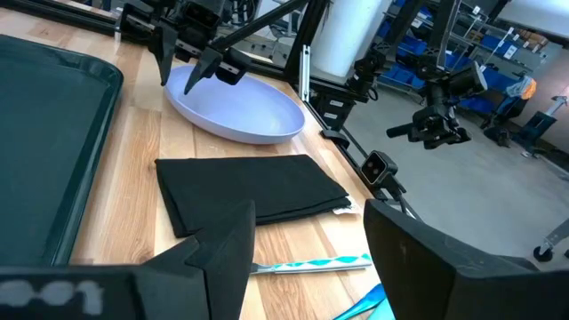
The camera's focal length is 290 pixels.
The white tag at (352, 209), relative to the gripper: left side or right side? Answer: right
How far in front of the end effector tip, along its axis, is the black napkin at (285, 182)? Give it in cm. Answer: 26.5 cm
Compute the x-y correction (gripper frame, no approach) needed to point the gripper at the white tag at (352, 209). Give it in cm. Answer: right: 8.2 cm; down: 14.5 cm
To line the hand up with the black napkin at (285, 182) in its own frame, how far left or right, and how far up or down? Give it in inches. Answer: left: 0.5 in; down: 4.1 in
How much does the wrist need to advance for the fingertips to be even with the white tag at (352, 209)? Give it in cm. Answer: 26.3 cm
